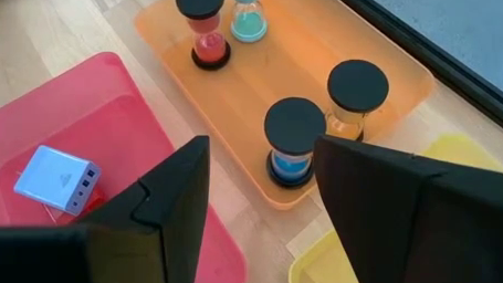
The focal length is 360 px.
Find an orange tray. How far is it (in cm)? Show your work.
Position in the image: (276, 69)
Edge pixels: (205, 118), (345, 7)
Size in pixels = sqrt((345 - 205)^2 + (118 - 7)^2) = 179 px
Real size: about 20.0 cm
Depth = focal length * real size / size in pixels = 360 * 20.0 / 179 = 40.2 cm
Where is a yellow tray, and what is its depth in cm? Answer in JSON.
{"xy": [321, 272], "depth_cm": 30.7}
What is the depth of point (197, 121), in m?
0.392
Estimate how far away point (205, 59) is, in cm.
41.5
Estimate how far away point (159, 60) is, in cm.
43.7
